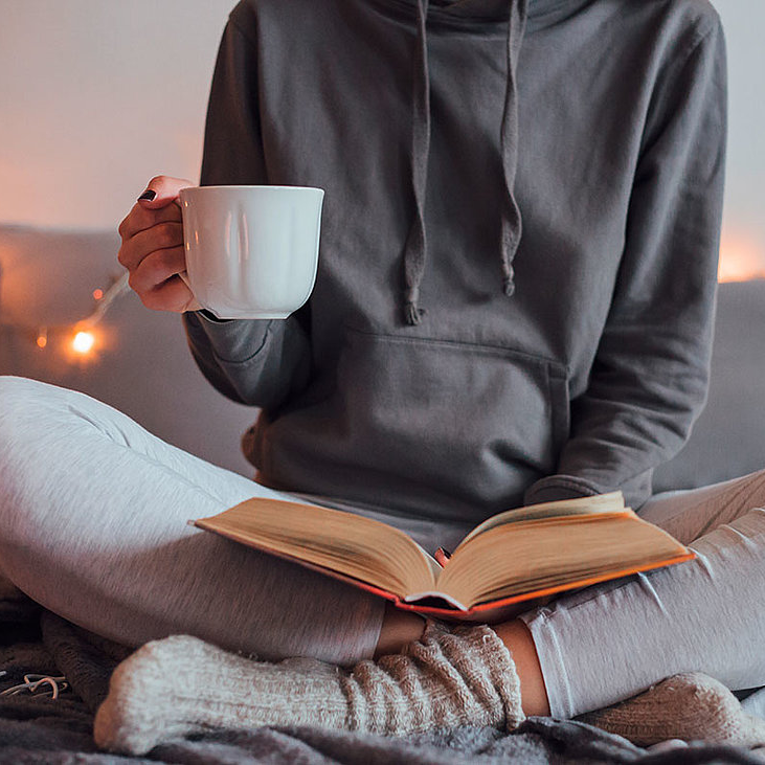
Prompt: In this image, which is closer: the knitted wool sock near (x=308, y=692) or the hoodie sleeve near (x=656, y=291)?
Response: the knitted wool sock

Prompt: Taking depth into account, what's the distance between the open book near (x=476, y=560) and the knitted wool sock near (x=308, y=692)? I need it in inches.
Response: about 4.7 in

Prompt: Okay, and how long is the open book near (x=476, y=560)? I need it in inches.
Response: about 11.0 in

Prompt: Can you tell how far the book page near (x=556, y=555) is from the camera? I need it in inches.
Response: about 26.6 in

